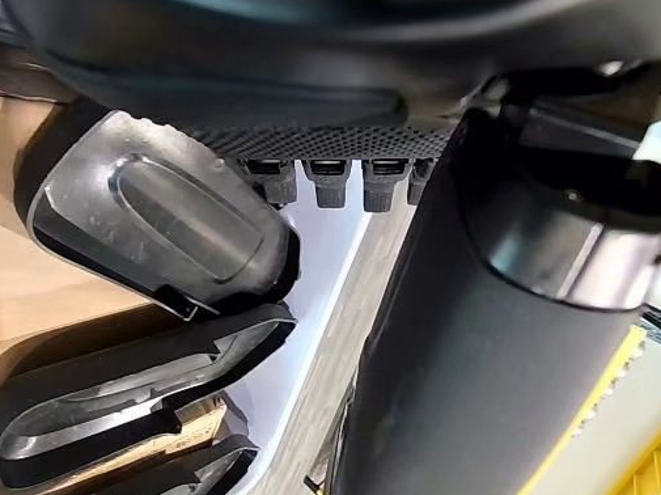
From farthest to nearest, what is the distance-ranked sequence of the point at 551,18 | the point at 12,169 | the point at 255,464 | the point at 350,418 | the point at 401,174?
1. the point at 255,464
2. the point at 12,169
3. the point at 401,174
4. the point at 350,418
5. the point at 551,18

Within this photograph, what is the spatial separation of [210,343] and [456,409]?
0.36 meters

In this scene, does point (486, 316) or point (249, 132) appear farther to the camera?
point (249, 132)

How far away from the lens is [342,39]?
0.05 metres

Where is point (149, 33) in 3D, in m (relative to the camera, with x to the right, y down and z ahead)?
(-0.024, -0.028, 0.054)

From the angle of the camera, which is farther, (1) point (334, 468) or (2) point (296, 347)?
(2) point (296, 347)

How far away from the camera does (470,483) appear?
0.08 metres

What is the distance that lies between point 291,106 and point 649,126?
0.05 metres

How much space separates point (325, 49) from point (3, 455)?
1.365 feet

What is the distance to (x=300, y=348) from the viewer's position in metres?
0.53

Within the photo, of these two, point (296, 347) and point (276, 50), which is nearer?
point (276, 50)

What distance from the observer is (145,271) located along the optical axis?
33.3 cm

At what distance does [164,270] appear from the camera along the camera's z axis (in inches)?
13.45

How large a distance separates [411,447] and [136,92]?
3.06 inches

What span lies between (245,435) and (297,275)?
238 mm

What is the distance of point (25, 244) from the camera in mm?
282

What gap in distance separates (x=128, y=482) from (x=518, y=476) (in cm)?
43.0

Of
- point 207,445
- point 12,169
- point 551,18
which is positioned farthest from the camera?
point 207,445

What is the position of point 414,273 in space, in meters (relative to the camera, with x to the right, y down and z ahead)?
(0.015, 0.005, 0.068)

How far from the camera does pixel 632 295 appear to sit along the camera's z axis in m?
0.06

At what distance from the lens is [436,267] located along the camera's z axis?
64 mm

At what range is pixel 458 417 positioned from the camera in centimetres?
6.9

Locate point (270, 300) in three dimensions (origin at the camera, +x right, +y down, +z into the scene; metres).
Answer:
(-0.069, 0.063, 0.478)
